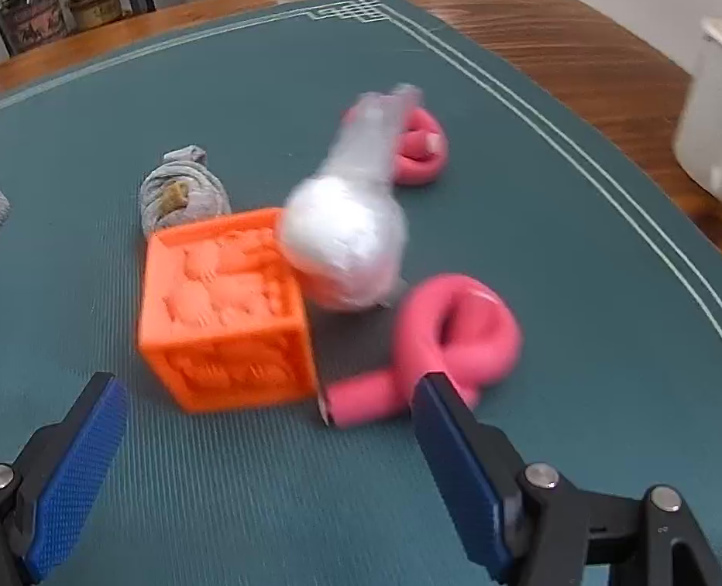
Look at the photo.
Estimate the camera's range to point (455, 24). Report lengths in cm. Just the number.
42
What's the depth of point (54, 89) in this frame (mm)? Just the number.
371
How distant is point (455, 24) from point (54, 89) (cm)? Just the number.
41
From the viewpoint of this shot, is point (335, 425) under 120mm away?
no
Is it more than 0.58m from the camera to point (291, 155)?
no
